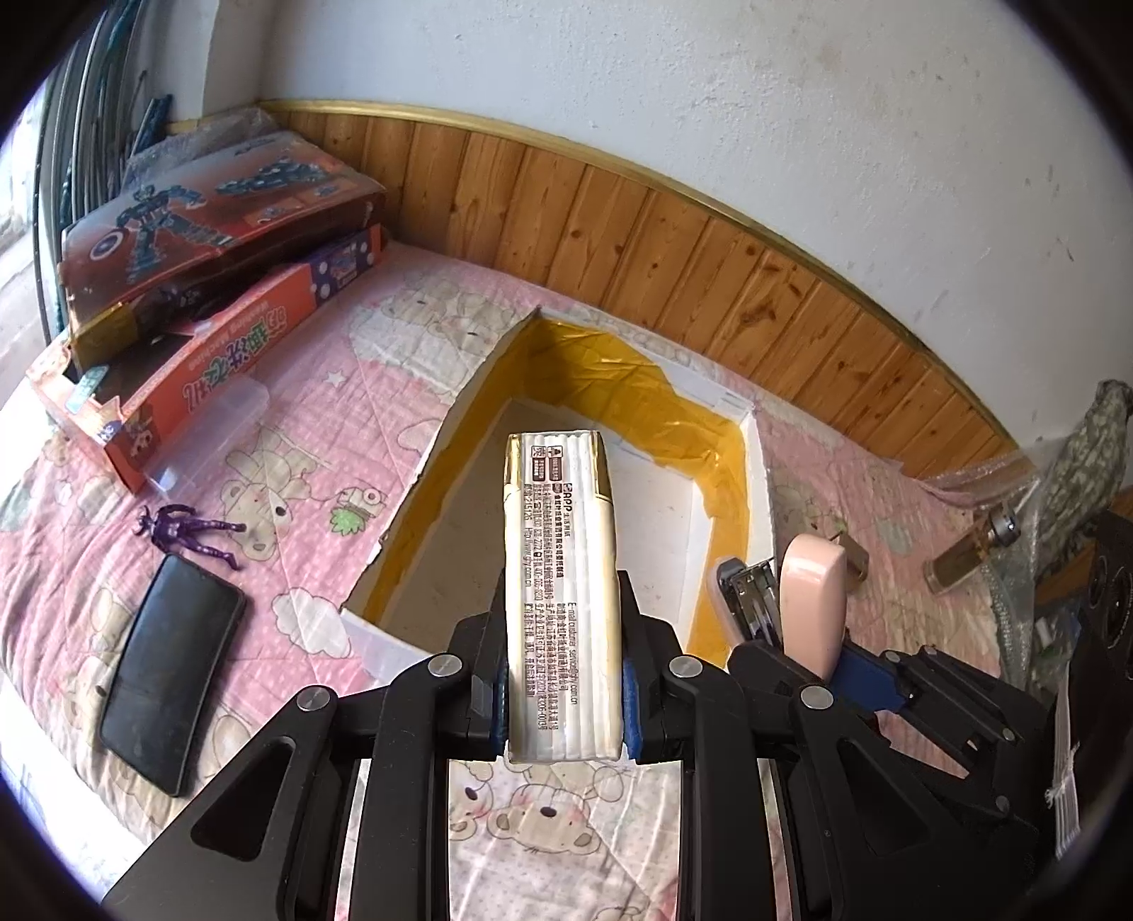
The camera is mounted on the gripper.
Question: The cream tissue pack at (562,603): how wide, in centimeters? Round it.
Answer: My estimate is 2 cm.

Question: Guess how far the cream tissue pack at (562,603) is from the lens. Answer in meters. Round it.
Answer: Roughly 0.08 m.

